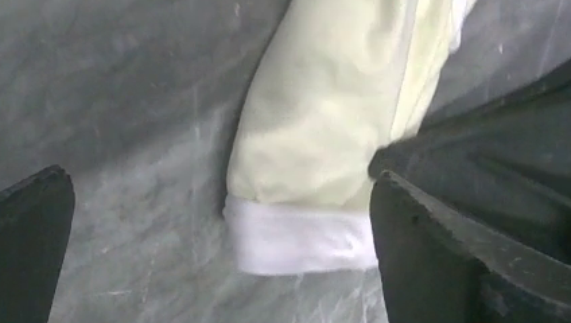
depth reading for the spot at pixel 404,267 (m) = 0.122
measured depth of the spot at pixel 45,31 (m) = 0.142
sensor-to-spot at pixel 341,43 distance (m) = 0.187
proximity winner the spot at pixel 144,252 vs the spot at pixel 481,76 = spot at pixel 144,252
3D dist the spot at pixel 352,104 to the spot at pixel 144,252 (m) = 0.083
the spot at pixel 453,143 observed depth (m) = 0.213
camera depth of the spot at pixel 352,104 (m) = 0.196
